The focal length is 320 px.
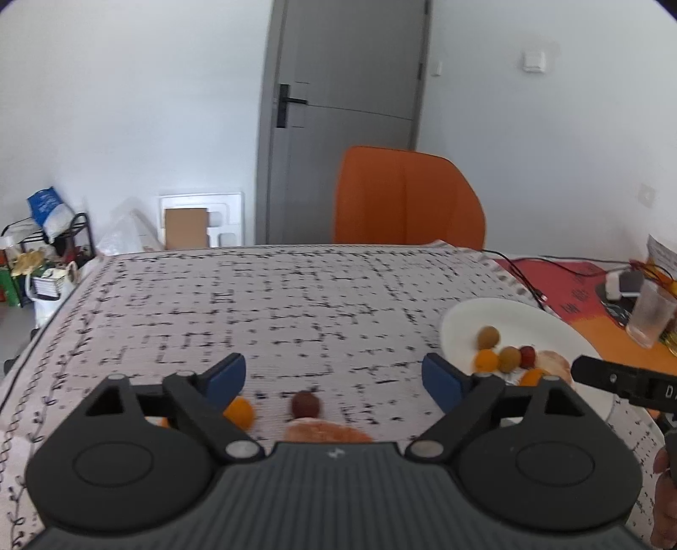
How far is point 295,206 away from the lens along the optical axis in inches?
67.08

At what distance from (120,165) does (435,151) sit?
1.707 meters

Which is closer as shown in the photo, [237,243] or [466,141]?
[466,141]

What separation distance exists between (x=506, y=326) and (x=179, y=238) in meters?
1.622

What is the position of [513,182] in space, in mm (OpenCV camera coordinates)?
(686, -387, 1036)

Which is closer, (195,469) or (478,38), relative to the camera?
(195,469)

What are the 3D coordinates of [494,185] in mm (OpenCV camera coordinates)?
(654, -403, 1138)

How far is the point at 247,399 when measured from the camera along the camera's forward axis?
0.771ft

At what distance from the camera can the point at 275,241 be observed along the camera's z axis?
69.57 inches

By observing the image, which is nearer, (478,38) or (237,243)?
(478,38)

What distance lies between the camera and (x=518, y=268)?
56.4cm

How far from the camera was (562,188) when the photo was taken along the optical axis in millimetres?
808

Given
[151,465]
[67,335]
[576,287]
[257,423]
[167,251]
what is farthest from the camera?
[576,287]

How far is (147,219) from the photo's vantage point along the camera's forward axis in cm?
150.6

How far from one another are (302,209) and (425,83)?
1.042m

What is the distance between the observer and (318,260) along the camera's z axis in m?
0.476

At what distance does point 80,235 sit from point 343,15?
1.897 m

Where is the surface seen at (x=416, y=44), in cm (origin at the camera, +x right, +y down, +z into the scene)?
(46.7, -137.7, 139.2)

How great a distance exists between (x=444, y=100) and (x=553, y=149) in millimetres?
771

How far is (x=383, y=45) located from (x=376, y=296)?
5.442 feet

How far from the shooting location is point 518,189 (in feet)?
3.329

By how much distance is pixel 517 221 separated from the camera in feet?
3.426

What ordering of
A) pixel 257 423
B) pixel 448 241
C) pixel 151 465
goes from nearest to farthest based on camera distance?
pixel 151 465
pixel 257 423
pixel 448 241
